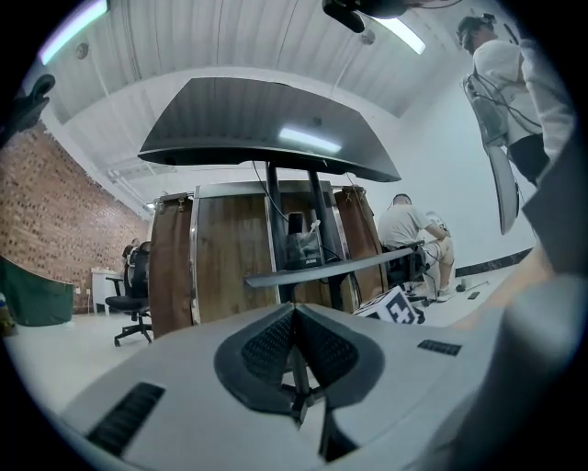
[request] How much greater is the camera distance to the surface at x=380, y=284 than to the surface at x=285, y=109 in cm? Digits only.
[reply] 17.4
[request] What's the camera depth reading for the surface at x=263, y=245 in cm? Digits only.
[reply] 63.0
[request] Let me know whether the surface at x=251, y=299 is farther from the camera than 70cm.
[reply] no
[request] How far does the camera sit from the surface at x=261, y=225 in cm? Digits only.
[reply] 65.5
